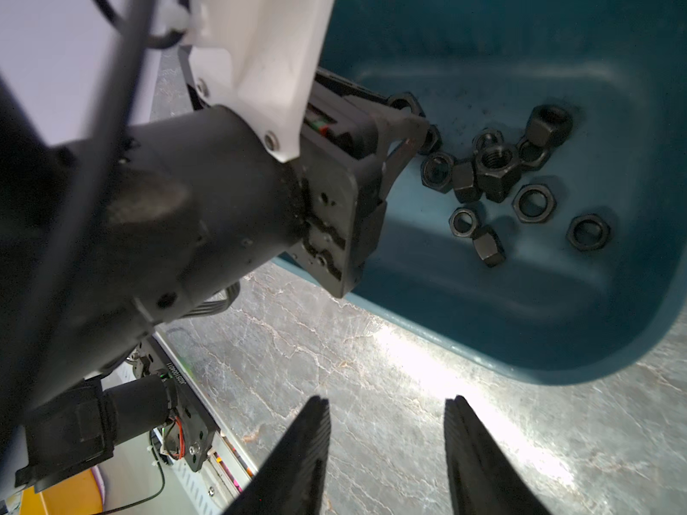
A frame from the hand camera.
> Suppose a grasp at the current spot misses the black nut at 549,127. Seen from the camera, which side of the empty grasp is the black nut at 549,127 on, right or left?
Right
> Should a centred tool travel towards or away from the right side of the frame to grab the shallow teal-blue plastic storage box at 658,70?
Towards
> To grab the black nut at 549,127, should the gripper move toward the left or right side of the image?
Right
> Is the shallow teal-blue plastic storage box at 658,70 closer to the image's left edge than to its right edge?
No
